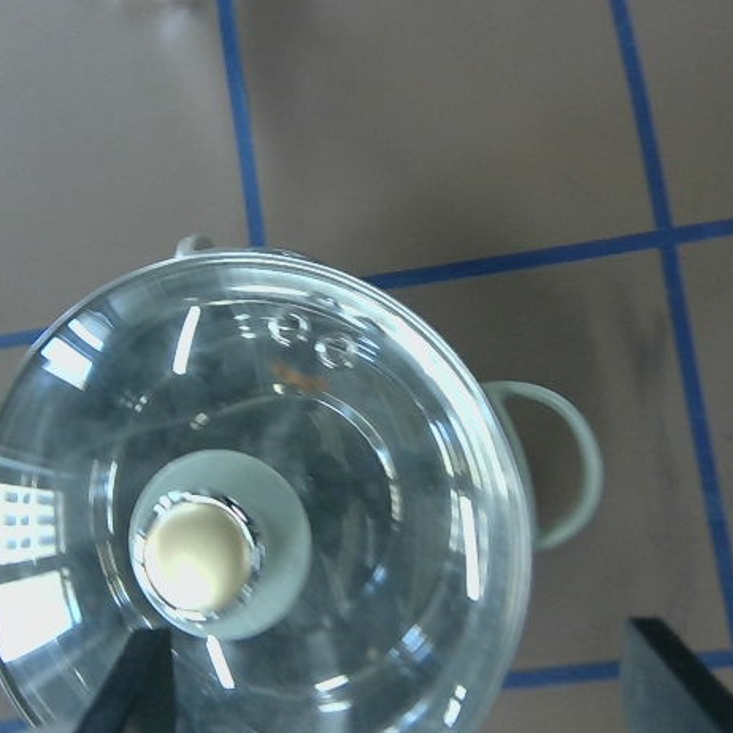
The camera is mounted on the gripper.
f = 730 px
Is the gap between the fingertips and the lid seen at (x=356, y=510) smaller than 40 cm?
[A] Yes
[B] No
Answer:
[A] Yes
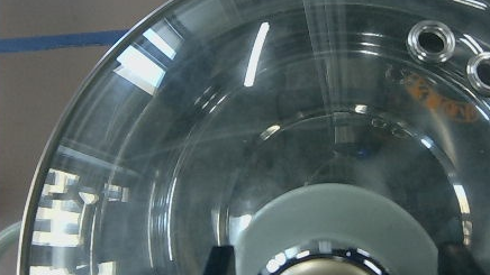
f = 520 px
Is the gap between the fingertips and the lid smaller than 6 cm?
[A] Yes
[B] No
Answer:
[B] No
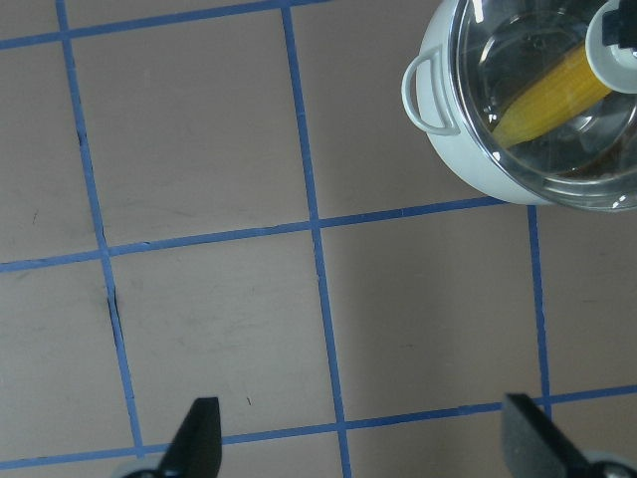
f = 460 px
Is the gap between the fingertips and the lid smaller than 57 cm?
[A] Yes
[B] No
Answer:
[A] Yes
